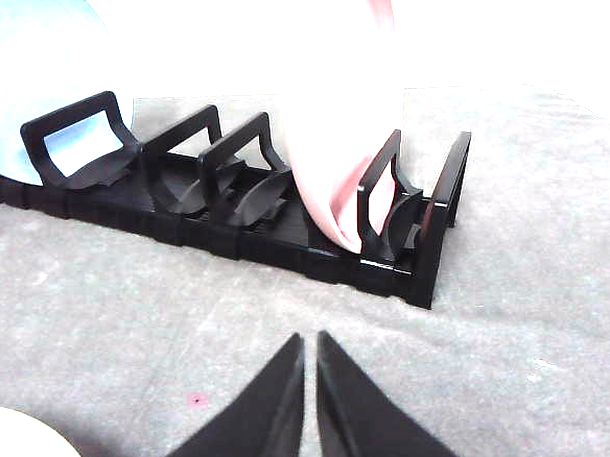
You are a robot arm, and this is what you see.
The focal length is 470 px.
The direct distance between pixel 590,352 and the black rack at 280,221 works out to 9 inches.
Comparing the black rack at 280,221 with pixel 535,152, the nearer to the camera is the black rack at 280,221.
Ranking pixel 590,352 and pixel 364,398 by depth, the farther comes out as pixel 590,352.
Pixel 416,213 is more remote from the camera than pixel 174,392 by 5 inches.
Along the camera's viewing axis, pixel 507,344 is 11 inches out.
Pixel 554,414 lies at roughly 9 inches from the camera.
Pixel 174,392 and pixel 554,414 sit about 8 inches from each other.
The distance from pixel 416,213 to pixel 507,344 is 5 inches.
